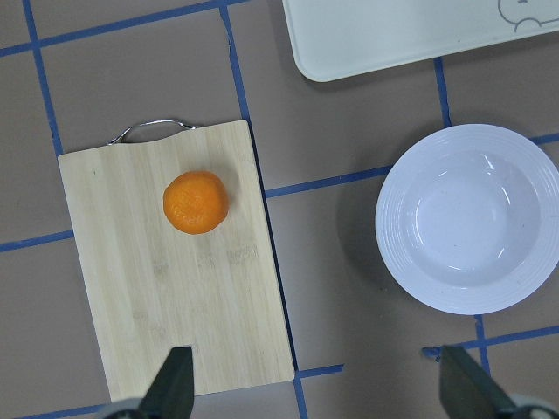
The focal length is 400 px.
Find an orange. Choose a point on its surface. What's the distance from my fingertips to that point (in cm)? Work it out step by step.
Where the fingertips would meet: at (313, 356), depth: about 16.0 cm
Orange: at (195, 198), depth: about 43.0 cm
Forward = object depth - fingertip depth = 43.0 - 16.0 = 27.0 cm
Right of the fingertips: about -10.4 cm
Down from the fingertips: about -7.1 cm
Total distance = sqrt(forward^2 + right^2 + down^2) = sqrt(27.0^2 + (-10.4)^2 + (-7.1)^2) = 29.8 cm
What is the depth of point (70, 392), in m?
0.538
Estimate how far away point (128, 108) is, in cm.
50.6
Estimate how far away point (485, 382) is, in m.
0.119
